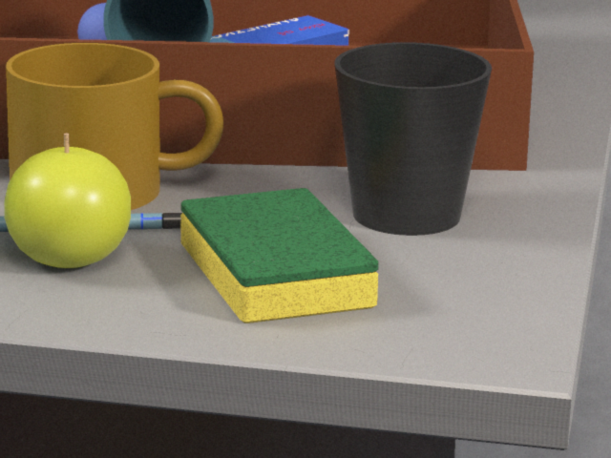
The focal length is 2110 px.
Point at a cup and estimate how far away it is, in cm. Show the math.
Position in the image: (410, 133)
Opposite edges: (344, 138), (476, 138)
Size in pixels = 476 - 344 = 132 px
Actual size ≈ 7.3 cm
Depth = focal length × actual size / size in pixels = 2110 × 7.3 / 132 = 116.7 cm
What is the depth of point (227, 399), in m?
1.021
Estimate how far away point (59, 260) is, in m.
1.097
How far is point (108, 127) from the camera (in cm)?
117.3
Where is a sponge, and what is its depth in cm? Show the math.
Position in the image: (279, 255)
Opposite edges: (197, 263), (364, 246)
Size in pixels = √((364 - 197)² + (263 - 246)²) = 168 px
Actual size ≈ 9.3 cm
Depth = focal length × actual size / size in pixels = 2110 × 9.3 / 168 = 116.8 cm
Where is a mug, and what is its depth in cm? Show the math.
Position in the image: (101, 110)
Opposite edges: (7, 98), (214, 148)
Size in pixels = √((214 - 7)² + (148 - 98)²) = 213 px
Actual size ≈ 12.1 cm
Depth = focal length × actual size / size in pixels = 2110 × 12.1 / 213 = 119.9 cm
